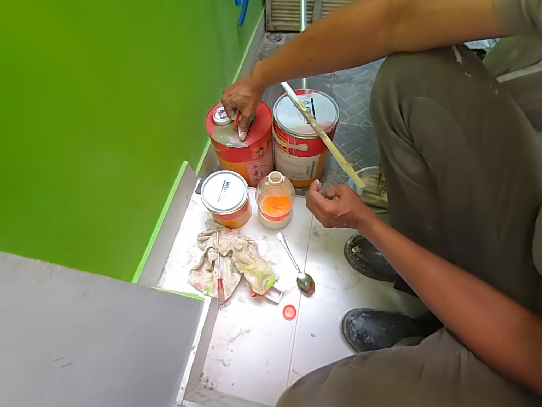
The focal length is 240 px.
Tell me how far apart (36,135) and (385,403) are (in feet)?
3.995

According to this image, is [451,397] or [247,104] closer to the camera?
[451,397]

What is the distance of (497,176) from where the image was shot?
29.9 centimetres

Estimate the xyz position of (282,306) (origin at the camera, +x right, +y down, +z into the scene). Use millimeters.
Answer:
(28, 244, 563)

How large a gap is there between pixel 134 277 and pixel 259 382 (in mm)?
350

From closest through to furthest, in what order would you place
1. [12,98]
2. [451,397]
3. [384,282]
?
[451,397]
[384,282]
[12,98]

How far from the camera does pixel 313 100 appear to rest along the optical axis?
64.1cm

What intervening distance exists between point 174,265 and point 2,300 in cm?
51.2

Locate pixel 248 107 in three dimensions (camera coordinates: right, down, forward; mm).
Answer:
(-51, -214, 529)

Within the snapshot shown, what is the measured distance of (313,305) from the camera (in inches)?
22.19

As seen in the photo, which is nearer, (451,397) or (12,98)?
(451,397)

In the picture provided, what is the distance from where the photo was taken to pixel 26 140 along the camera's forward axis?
2.774 feet

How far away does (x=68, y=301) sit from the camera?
16.5 centimetres

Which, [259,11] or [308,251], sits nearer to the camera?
[308,251]

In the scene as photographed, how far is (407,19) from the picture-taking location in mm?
265

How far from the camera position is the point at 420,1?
25.1 cm

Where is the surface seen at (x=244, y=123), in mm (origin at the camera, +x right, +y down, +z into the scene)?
(-63, -192, 571)

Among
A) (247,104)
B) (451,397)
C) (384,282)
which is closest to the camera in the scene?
(451,397)

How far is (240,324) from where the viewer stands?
552 mm

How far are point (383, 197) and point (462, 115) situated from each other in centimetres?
30.2

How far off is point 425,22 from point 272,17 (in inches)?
46.94

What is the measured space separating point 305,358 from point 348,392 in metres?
0.369

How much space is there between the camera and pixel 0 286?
12.4 cm
